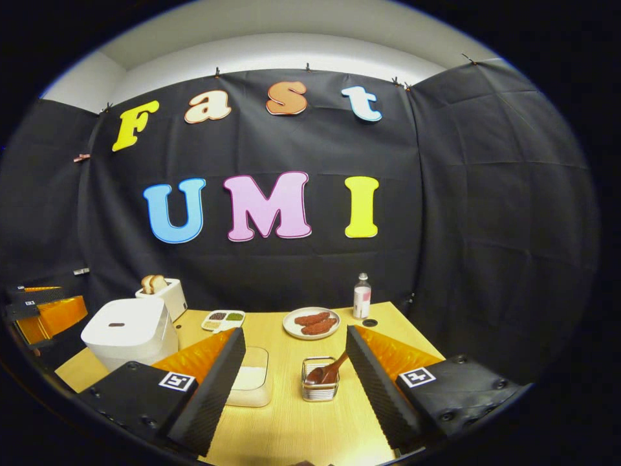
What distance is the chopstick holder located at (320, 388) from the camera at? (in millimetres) 293 millimetres
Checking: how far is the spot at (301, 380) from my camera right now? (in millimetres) 389 millimetres
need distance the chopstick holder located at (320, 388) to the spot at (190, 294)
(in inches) 31.5 inches
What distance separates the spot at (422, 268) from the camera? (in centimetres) 96.8 centimetres
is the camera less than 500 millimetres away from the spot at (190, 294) no
